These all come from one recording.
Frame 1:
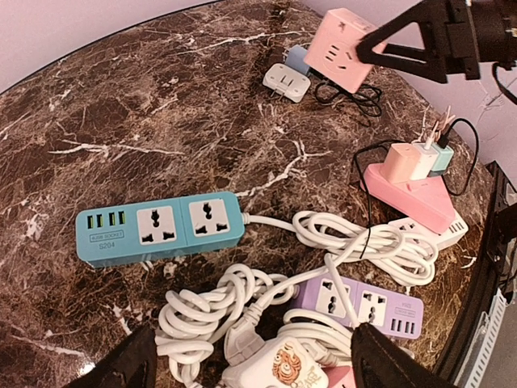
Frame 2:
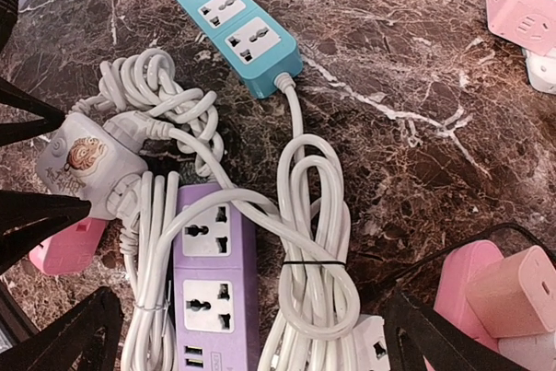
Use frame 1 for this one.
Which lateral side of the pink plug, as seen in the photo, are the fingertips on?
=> left
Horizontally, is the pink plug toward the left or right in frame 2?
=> right
